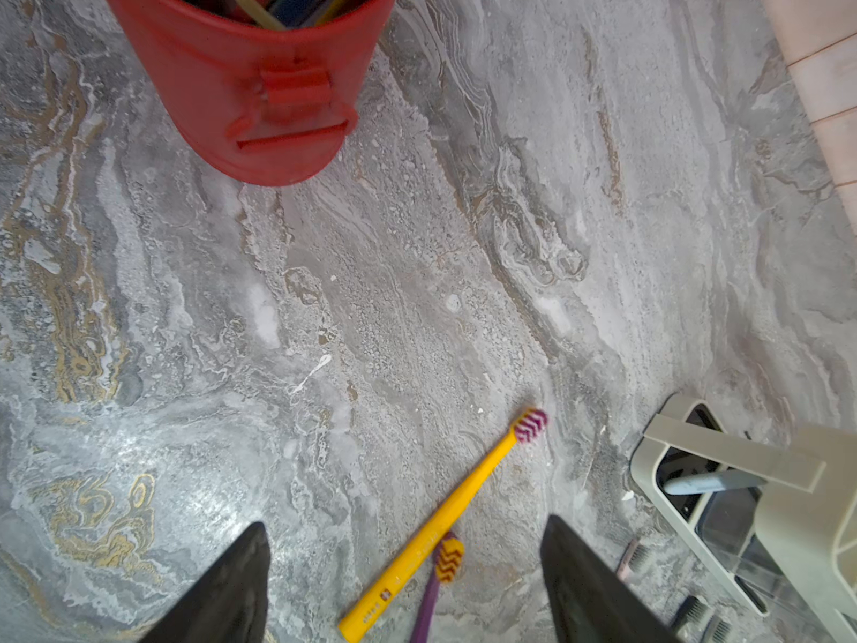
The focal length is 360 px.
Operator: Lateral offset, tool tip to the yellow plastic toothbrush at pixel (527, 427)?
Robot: right 85 mm
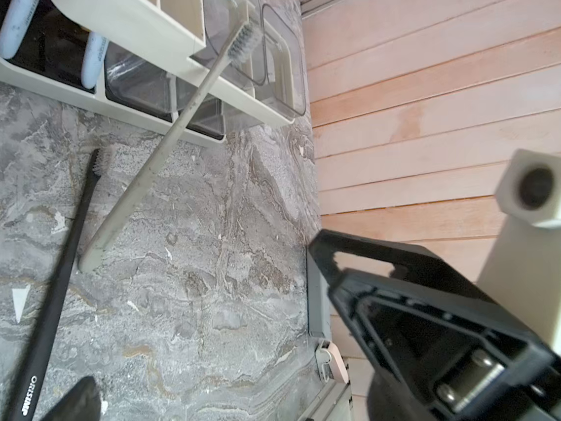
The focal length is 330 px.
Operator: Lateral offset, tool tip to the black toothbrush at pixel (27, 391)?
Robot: left 118 mm
